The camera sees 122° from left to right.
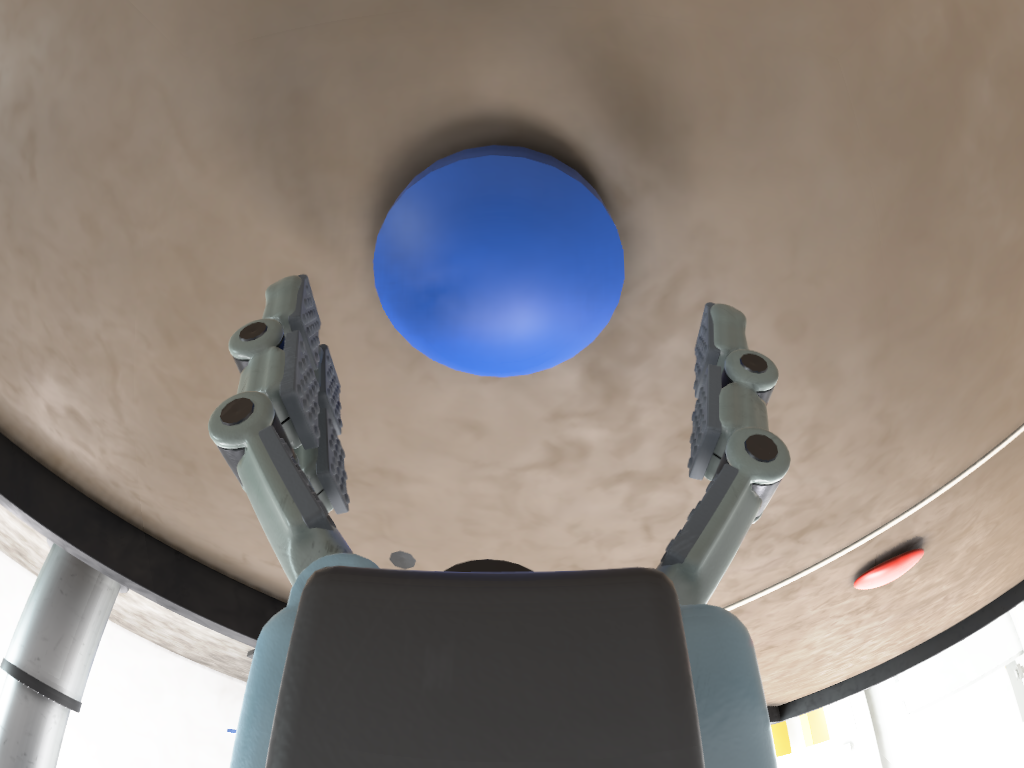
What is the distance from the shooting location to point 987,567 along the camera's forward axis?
0.485 m

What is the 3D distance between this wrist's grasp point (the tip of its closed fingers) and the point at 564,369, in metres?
0.073

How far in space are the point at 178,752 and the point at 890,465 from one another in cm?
617.1

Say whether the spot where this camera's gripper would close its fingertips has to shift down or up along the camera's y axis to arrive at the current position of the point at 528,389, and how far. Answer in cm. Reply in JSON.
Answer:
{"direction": "down", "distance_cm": 2.0}

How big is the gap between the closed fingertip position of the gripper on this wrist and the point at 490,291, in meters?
0.013

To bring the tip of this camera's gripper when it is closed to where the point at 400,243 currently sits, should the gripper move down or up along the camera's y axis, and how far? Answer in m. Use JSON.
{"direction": "up", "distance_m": 0.028}

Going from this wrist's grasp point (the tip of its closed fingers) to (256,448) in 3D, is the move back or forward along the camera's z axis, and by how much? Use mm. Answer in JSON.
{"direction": "back", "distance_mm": 65}

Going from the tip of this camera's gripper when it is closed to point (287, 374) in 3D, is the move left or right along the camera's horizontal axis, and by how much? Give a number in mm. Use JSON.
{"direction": "left", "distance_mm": 48}

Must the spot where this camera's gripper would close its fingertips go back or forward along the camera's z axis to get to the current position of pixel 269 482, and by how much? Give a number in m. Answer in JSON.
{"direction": "back", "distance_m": 0.071}

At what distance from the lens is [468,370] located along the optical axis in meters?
0.184

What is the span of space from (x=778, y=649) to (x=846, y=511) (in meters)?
0.400

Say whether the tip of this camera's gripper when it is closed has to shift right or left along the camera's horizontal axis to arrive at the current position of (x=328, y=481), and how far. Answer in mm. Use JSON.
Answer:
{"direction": "left", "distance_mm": 45}

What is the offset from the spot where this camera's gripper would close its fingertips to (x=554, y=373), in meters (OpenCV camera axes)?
(0.019, 0.012, 0.070)

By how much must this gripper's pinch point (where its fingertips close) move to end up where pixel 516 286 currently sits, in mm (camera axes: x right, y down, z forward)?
(2, -13, 0)

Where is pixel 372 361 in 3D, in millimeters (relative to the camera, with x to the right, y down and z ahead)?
(-63, -10, 210)

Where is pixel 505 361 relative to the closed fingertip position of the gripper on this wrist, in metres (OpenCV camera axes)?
(-0.002, 0.009, 0.025)

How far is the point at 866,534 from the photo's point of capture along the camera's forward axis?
1.097 feet

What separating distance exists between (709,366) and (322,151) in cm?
14.4

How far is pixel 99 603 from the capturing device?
1.356 feet

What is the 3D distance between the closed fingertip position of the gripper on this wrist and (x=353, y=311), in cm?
8.2
